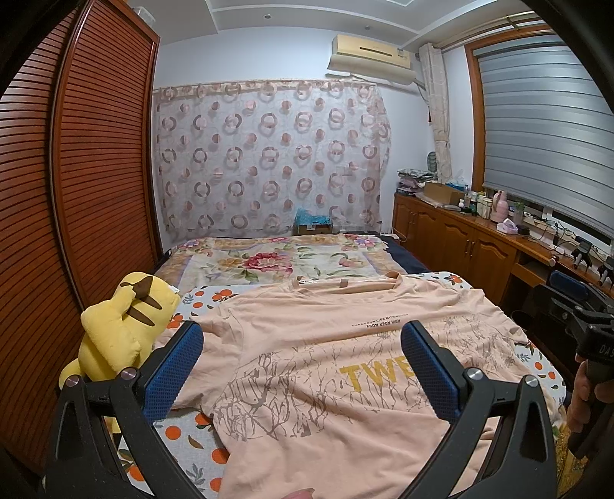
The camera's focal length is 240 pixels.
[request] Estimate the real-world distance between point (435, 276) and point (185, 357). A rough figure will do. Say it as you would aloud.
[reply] Fifty-eight centimetres
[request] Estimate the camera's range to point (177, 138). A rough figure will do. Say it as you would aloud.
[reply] One hundred seventy-three centimetres
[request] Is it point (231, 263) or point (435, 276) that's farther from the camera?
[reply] Point (231, 263)
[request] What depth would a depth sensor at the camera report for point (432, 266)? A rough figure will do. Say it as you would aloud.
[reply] One hundred seventy-four centimetres
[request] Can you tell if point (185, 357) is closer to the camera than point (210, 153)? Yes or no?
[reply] Yes
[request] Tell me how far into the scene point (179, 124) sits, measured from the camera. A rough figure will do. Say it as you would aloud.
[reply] One hundred sixty-eight centimetres
